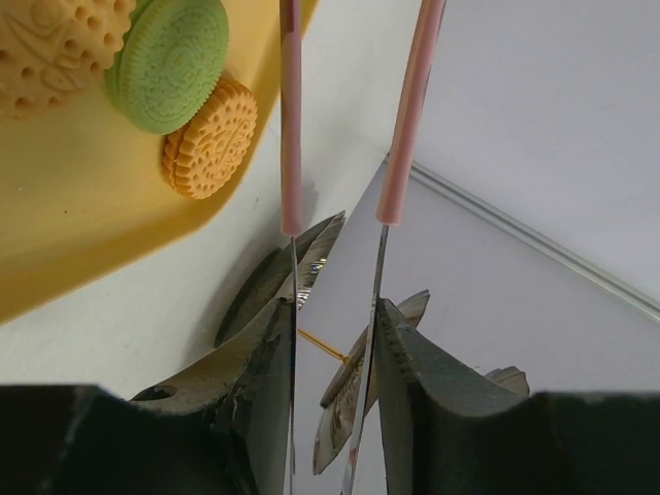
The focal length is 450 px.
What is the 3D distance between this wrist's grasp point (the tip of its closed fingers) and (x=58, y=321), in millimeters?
104

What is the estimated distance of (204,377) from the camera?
0.081 m

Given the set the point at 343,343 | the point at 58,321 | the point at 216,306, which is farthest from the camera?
the point at 343,343

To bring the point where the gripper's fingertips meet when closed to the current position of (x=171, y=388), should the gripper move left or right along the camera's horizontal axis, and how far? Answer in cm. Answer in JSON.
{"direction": "left", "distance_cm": 2.8}

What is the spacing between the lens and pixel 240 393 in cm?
7.1

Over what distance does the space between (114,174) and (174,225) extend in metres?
0.044

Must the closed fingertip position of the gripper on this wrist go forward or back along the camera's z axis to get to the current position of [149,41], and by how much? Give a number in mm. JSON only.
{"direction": "back", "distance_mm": 36}

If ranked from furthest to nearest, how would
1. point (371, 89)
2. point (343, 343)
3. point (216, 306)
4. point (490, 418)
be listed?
point (343, 343) → point (371, 89) → point (216, 306) → point (490, 418)

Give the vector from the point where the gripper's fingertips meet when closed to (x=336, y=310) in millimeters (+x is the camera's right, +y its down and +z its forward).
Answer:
(12, 110, 766)

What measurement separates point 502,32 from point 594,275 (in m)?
0.650

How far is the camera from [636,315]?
3.027 feet

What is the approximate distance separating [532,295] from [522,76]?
0.541 meters

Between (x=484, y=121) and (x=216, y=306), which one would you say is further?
(x=484, y=121)

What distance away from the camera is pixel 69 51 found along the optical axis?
0.091 metres

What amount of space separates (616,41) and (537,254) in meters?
0.581

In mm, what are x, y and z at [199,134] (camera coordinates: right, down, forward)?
(-45, -39, 154)

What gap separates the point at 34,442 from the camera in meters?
0.031

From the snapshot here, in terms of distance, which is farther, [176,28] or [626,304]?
[626,304]

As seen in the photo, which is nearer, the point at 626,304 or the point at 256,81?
the point at 256,81

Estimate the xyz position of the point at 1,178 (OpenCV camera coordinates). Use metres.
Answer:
(-0.077, -0.016, 0.106)

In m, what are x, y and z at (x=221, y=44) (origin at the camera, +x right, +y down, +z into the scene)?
(-0.034, -0.063, 0.141)

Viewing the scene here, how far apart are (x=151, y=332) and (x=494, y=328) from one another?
79.7 cm

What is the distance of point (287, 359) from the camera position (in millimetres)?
105

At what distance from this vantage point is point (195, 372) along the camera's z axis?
85mm

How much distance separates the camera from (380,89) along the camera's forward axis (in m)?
0.486

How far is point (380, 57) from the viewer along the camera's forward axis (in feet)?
1.353
